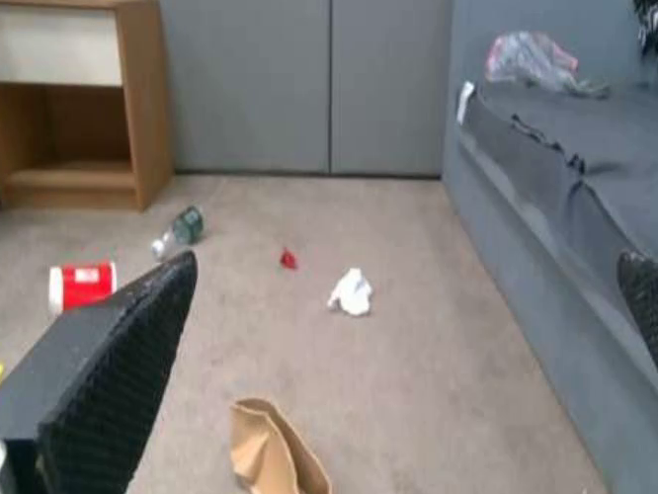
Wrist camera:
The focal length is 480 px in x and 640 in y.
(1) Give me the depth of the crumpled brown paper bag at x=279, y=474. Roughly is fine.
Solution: 58 cm
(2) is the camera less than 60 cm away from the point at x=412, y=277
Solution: no
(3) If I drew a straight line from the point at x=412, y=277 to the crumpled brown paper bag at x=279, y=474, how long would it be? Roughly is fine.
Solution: 59 cm
